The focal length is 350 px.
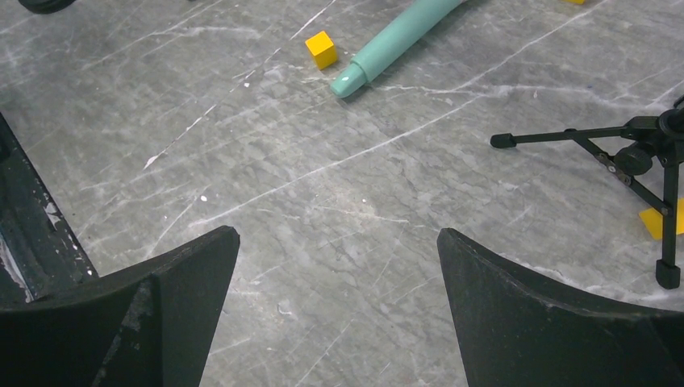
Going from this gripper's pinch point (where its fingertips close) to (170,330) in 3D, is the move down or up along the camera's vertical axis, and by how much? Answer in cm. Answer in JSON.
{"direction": "down", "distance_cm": 2.0}

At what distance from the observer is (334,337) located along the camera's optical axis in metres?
0.308

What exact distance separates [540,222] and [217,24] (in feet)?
1.449

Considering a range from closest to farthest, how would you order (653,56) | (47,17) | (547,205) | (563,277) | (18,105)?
(563,277), (547,205), (653,56), (18,105), (47,17)

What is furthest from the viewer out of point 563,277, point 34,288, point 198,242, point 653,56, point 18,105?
point 18,105

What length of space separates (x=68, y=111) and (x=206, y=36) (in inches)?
7.91

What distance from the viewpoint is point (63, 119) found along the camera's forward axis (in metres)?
0.442

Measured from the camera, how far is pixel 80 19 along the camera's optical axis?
1.631ft

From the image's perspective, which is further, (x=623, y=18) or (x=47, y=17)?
(x=47, y=17)

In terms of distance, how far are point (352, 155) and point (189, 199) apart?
0.182 metres

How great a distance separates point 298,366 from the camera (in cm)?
30.5

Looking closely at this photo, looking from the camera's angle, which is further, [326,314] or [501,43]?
[501,43]

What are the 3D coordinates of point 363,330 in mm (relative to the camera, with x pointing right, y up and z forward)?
(13, -122, 306)

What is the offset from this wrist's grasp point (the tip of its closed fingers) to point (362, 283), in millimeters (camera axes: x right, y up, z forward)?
(19, -64, 169)

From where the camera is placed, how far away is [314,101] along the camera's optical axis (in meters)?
0.388

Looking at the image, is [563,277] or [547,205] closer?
[563,277]

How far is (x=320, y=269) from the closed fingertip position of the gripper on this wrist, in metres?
0.188

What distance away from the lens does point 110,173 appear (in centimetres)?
40.3

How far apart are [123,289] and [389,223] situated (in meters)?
0.268

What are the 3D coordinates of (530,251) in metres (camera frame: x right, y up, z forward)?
(0.159, -0.052, 0.304)

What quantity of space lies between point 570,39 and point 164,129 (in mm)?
460

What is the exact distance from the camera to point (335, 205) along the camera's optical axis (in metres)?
0.346

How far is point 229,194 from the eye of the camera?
36.9cm

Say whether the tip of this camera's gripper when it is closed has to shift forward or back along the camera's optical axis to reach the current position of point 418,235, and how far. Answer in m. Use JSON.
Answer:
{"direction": "forward", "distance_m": 0.175}

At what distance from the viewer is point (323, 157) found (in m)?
0.365

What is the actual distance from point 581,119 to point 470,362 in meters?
0.315

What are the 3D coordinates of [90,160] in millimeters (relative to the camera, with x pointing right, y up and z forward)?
(-308, 37, 414)
